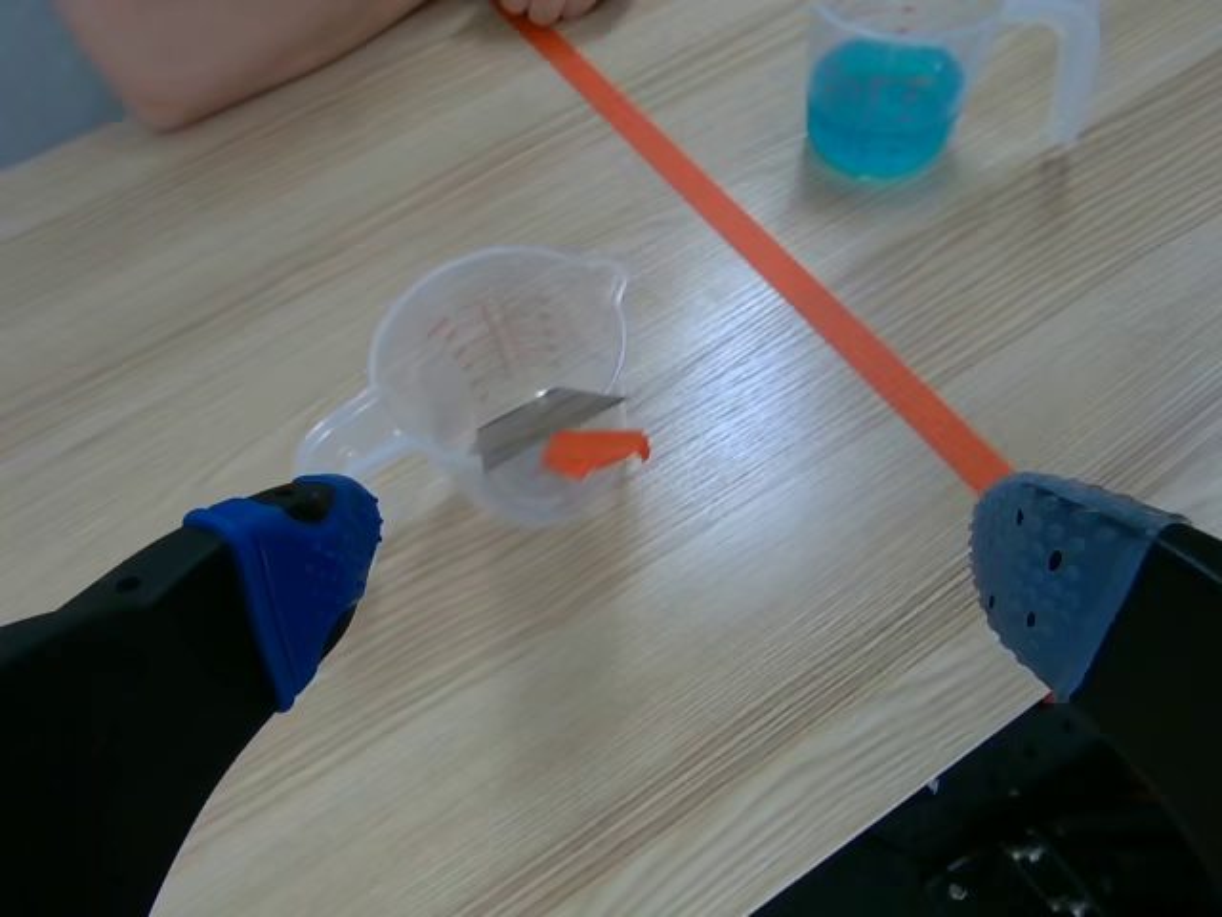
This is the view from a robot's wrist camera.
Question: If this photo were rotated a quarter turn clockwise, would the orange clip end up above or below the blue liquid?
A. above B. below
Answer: A.

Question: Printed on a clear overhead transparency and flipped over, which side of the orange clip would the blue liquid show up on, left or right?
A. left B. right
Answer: A.

